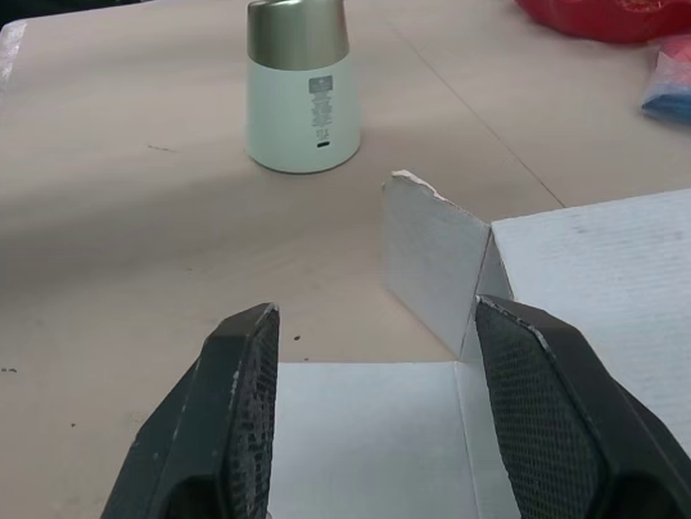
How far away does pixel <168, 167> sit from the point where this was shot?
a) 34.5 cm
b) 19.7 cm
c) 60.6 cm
a
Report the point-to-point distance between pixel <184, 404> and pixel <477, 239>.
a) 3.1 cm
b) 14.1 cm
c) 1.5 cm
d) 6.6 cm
b
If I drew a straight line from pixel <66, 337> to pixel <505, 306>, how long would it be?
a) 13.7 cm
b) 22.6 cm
b
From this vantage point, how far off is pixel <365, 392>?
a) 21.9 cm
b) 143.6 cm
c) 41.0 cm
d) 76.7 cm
a
